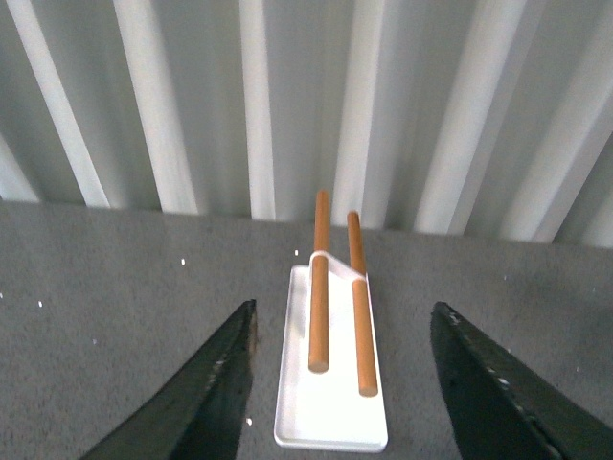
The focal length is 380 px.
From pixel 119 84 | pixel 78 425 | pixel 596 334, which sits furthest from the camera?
pixel 119 84

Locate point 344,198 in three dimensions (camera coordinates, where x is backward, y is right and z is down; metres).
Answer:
(-0.628, 0.063, -0.060)

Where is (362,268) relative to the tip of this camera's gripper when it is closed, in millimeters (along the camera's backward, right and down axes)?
(-292, 49, 13)

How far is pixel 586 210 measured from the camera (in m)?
0.637

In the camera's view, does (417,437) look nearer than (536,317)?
Yes

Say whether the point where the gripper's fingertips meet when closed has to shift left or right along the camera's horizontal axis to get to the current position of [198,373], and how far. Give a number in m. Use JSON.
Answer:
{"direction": "left", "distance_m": 0.029}

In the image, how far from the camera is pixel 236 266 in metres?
0.563

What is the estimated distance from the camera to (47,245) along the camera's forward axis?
58.8 cm

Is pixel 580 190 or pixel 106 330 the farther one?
pixel 580 190

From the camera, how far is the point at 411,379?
1.377 feet

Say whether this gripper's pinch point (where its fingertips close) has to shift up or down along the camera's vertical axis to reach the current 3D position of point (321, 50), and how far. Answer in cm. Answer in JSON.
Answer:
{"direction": "up", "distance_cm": 26.9}

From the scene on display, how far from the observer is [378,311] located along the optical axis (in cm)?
50.2

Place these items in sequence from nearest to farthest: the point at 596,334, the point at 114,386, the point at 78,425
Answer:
the point at 78,425, the point at 114,386, the point at 596,334

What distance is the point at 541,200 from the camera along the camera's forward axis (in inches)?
23.86

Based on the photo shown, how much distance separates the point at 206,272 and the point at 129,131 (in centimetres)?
26.7

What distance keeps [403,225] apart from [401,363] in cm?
29.5

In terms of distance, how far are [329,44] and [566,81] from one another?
1.057ft

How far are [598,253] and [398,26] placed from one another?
19.62 inches

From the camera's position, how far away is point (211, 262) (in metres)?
0.571

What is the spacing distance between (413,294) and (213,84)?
1.354 ft

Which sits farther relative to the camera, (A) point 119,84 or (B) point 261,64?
(A) point 119,84

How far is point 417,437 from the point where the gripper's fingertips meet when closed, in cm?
33.3

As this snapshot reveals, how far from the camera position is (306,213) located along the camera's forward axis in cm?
67.5

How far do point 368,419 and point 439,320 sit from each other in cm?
32.7

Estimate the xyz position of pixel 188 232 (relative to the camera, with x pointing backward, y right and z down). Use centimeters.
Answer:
(-63.2, -19.5, -0.6)

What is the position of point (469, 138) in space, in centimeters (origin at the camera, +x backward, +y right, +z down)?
(-53.4, 23.0, -13.6)

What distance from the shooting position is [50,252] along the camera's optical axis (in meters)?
0.575
